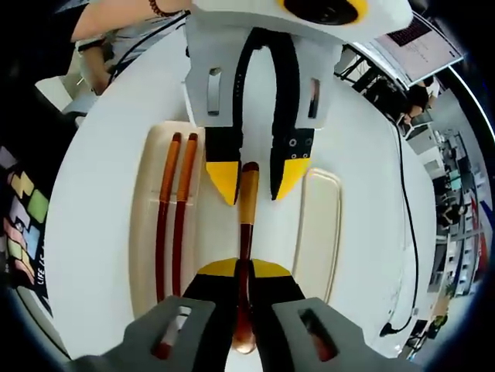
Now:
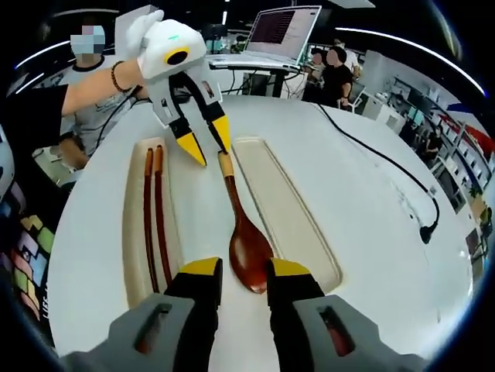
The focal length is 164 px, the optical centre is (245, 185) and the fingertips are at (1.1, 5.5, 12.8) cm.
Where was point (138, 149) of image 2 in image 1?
[157, 133]
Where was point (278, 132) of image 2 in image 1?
[359, 182]
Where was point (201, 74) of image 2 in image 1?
[320, 64]
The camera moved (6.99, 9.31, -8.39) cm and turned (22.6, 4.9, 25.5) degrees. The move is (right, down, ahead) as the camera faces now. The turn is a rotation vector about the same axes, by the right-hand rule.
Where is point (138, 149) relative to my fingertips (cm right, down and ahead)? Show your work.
Same point in image 1: (157, 133)
Lens distortion: large, but it has little effect on this depth
Corrected for the turn = (157, 133) rotated by (-22.6, -4.9, -25.5) degrees = (138, 245)
Shift in y = 245 - 149 = 96 px
Pixels from centre = 245 - 185 = 60 px
Depth = (focal length * move down - pixels from centre * move ahead) / shift = (164 * 9.31 - 60 * (-8.39)) / 96 = (1526.84 - (-503.4)) / 96 = 2030.24 / 96 = 21.1 cm
Right of the camera: about -16.5 cm
Down from the camera: about -5.6 cm
From the fingertips = (right, down, depth) - fingertips = (-16.5, -5.6, 21.1) - (1.1, 5.5, 12.8) = (-17.6, -11.1, 8.3) cm
Would closing now pinch that exact spot? no
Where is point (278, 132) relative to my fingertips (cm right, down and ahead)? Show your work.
Same point in image 1: (359, 182)
Lens distortion: too large to triangulate
Depth: about 29.6 cm
Right of the camera: about 6.4 cm
Down from the camera: about -10.1 cm
From the fingertips = (right, down, depth) - fingertips = (6.4, -10.1, 29.6) - (1.1, 5.5, 12.8) = (5.3, -15.6, 16.8) cm
Would closing now pinch that exact spot? no
